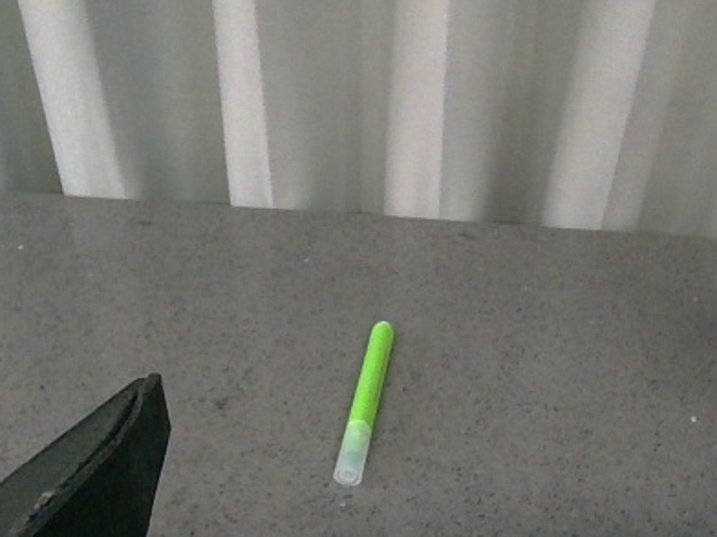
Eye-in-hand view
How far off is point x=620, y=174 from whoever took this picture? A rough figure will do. Looks like 633 mm.
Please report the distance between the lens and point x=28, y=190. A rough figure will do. Point x=28, y=190 sits about 738 mm away.
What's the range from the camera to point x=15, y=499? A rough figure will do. Estimated at 74 mm.
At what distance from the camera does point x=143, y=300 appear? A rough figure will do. Roughly 558 mm.
